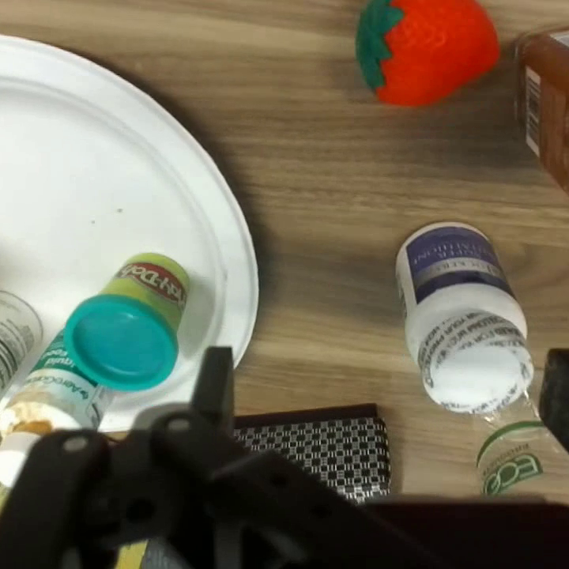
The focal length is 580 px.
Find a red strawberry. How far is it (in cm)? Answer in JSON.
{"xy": [440, 52], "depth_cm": 19.3}
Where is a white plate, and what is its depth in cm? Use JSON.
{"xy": [9, 151], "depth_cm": 27.0}
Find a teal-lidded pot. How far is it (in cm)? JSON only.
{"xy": [121, 339], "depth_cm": 25.9}
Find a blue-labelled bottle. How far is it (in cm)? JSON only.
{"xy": [454, 269], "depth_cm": 23.6}
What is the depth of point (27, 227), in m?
0.292
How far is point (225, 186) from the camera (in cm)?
25.1
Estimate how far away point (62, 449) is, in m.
0.104
